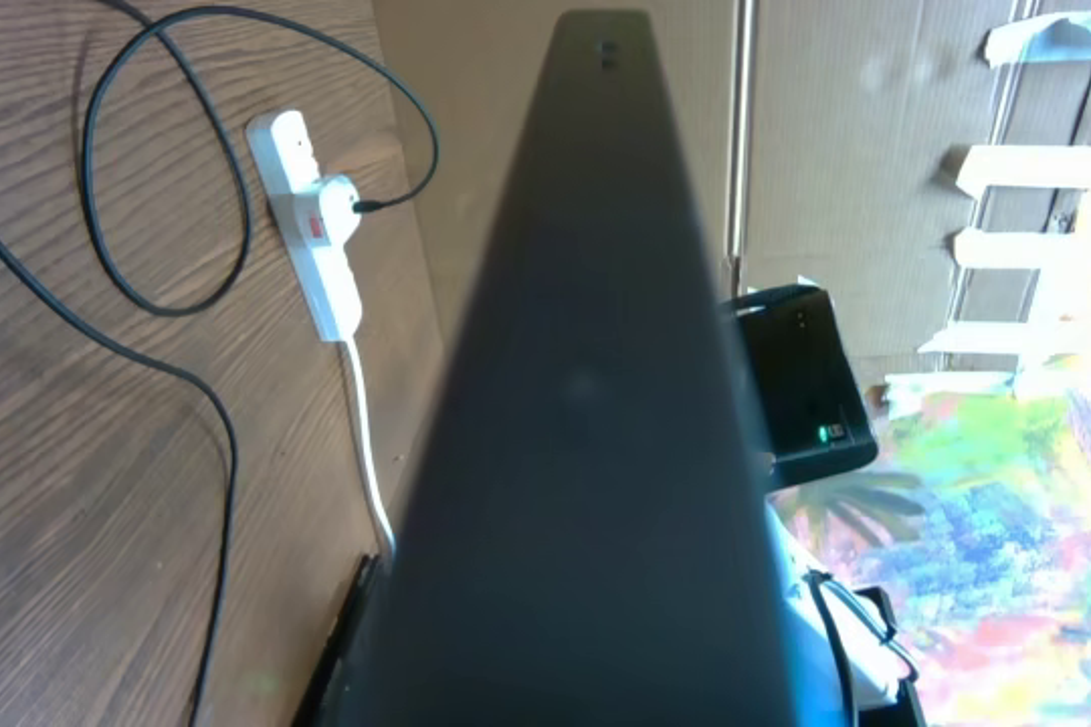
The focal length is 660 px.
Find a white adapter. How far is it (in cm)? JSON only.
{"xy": [310, 198], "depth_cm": 53.3}
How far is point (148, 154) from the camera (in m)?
0.405
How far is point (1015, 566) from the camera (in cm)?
119.9
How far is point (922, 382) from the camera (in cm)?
101.3
